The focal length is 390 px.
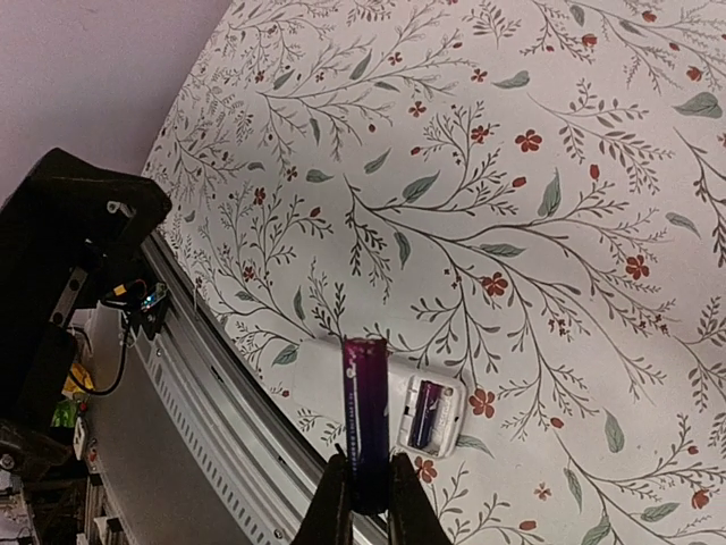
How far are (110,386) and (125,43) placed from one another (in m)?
0.583

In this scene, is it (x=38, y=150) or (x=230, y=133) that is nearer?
(x=230, y=133)

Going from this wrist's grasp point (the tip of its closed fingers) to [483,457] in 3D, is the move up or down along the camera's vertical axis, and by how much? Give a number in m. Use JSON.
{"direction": "down", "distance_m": 0.064}

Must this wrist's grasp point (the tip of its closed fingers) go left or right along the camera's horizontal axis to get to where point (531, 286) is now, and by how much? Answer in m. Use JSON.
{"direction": "right", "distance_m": 0.098}

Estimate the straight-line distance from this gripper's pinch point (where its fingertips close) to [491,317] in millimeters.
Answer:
156

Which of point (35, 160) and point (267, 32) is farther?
point (35, 160)

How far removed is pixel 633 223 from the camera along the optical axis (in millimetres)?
184

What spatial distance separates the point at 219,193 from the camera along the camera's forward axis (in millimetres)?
415

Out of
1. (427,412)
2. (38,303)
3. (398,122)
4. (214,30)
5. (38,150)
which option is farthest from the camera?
(214,30)

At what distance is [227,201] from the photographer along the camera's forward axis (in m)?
0.402

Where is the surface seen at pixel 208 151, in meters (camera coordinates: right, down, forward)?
(-0.198, -0.150, 0.448)

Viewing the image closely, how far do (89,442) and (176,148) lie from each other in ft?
2.054

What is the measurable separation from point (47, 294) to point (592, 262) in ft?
0.942

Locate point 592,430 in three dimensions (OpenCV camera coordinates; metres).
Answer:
(0.130, 0.091, 0.181)

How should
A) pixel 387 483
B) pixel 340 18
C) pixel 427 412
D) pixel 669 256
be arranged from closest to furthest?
1. pixel 387 483
2. pixel 669 256
3. pixel 427 412
4. pixel 340 18

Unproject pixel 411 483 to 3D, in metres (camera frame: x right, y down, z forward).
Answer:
(0.010, 0.047, 0.076)

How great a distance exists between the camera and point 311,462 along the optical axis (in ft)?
0.963

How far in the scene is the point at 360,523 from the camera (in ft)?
0.844

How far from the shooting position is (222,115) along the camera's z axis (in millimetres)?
445

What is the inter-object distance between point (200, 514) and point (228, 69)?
0.574m

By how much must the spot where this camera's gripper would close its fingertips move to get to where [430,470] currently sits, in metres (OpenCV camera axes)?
(0.043, 0.081, 0.140)

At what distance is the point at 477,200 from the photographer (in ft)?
0.799

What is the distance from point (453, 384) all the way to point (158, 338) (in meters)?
0.402

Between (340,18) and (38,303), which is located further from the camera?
(340,18)

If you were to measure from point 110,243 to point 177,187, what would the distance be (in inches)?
14.45

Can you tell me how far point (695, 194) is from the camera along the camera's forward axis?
0.533ft

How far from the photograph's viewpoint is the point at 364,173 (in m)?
0.299
